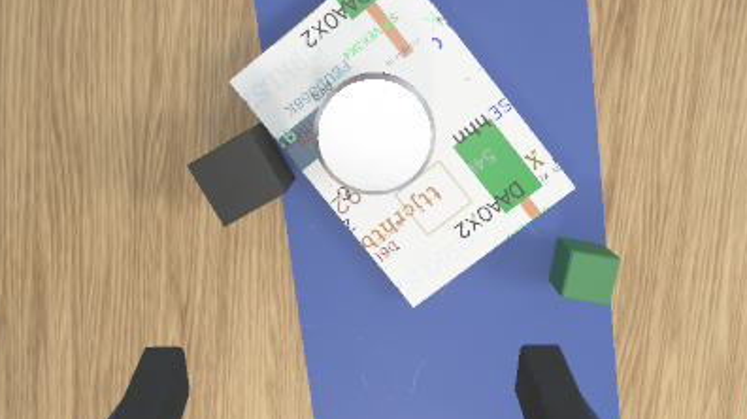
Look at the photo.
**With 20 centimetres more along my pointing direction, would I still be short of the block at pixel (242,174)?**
Yes.

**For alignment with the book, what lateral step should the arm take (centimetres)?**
9 centimetres to the right, approximately.

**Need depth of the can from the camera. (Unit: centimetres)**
It's roughly 41 centimetres from the lens.

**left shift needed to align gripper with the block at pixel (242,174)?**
Yes.

